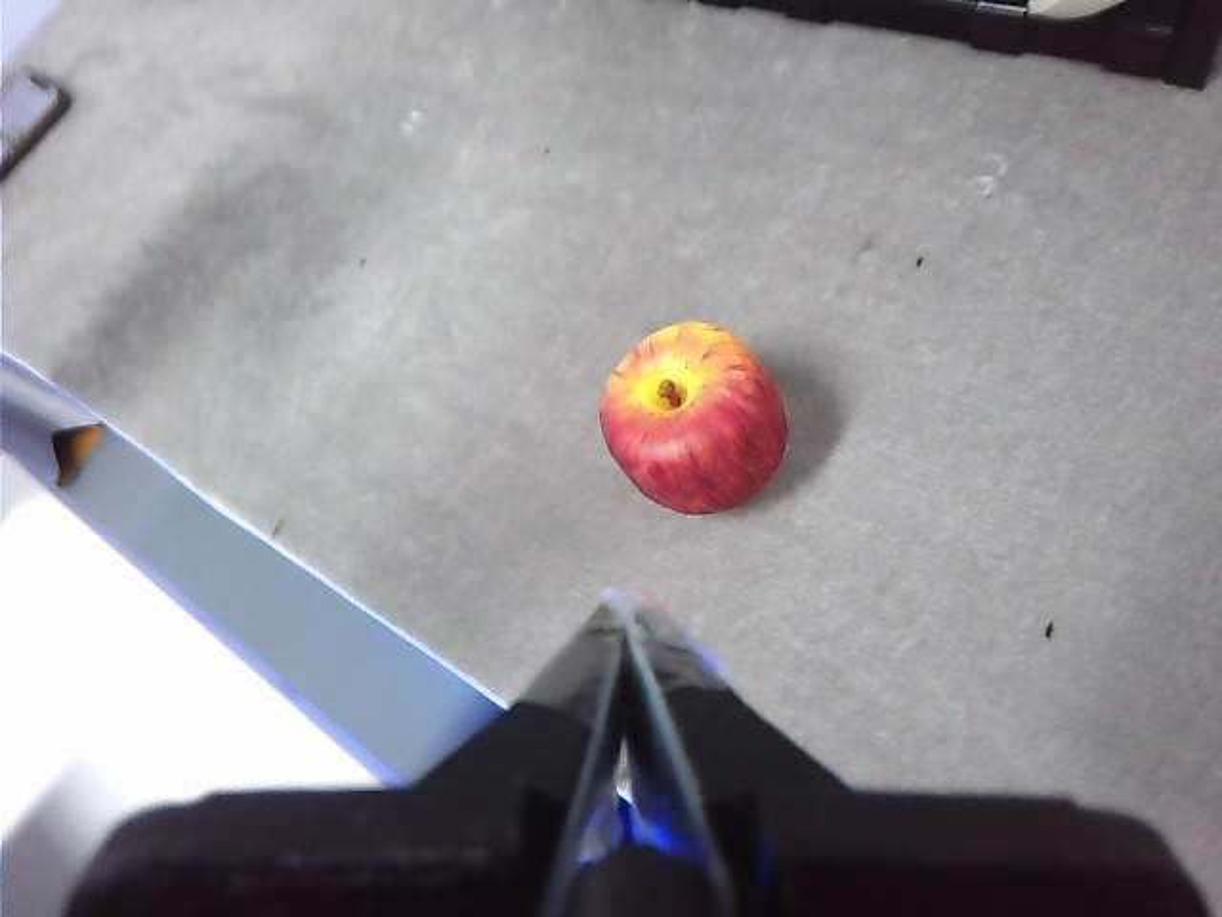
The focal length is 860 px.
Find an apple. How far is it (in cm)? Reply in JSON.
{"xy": [694, 409], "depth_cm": 31.5}
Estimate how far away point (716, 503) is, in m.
0.331
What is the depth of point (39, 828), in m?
0.404
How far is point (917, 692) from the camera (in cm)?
31.3
